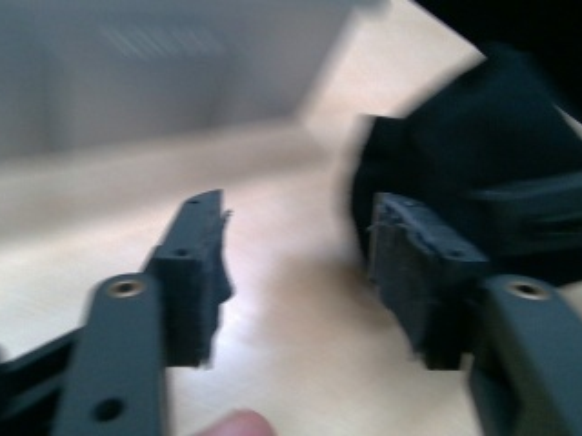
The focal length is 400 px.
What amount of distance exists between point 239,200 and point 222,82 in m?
0.055

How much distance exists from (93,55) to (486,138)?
0.432 ft

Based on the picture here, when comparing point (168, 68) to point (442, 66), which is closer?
point (168, 68)

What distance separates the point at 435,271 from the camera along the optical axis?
0.076 m

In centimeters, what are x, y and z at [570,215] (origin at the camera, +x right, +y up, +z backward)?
(8.6, 0.1, -12.9)

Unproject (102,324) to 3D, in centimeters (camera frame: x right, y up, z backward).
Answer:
(-2.9, -1.7, -5.9)

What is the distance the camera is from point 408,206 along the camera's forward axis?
101mm

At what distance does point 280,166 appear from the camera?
0.203 metres

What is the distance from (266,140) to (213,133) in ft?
0.095

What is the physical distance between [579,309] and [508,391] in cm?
20.1

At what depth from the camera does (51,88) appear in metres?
0.128

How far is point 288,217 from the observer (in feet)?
0.593

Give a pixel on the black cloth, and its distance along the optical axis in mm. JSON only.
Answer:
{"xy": [502, 164], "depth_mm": 131}

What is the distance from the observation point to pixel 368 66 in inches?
13.09

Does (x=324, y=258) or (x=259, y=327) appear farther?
(x=324, y=258)

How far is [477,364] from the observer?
73mm

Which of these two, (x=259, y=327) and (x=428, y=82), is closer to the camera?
(x=259, y=327)

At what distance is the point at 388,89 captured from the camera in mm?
315
